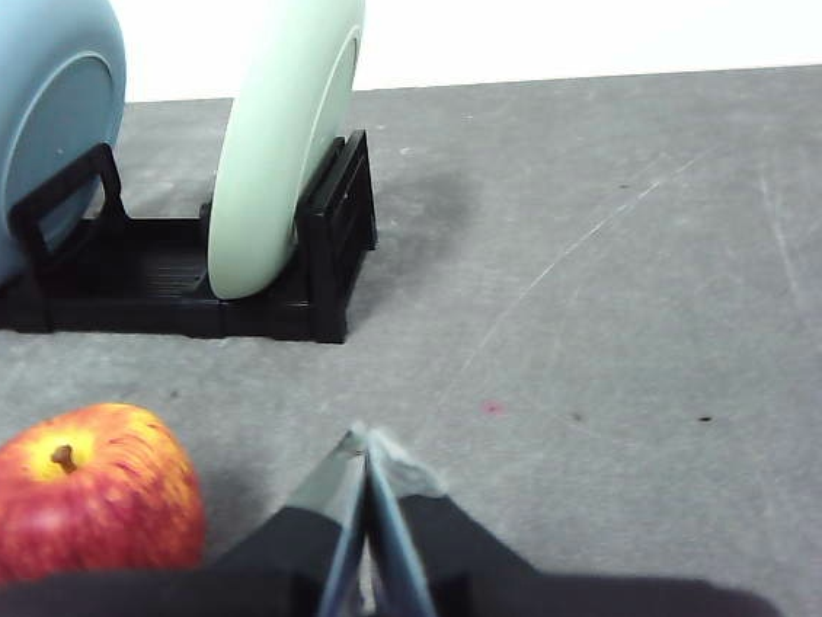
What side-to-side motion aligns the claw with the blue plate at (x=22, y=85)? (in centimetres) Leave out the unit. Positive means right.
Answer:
-16.6
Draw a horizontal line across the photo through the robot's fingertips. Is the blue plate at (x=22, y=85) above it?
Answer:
yes
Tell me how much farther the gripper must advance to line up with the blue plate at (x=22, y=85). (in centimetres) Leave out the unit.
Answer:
22.2
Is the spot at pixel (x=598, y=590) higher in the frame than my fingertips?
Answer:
no
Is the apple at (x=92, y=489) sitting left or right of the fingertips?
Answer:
left
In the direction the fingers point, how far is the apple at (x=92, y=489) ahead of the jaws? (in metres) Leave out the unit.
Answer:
0.057
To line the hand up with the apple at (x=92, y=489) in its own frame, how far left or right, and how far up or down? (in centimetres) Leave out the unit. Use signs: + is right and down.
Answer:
[-8.5, 5.1]
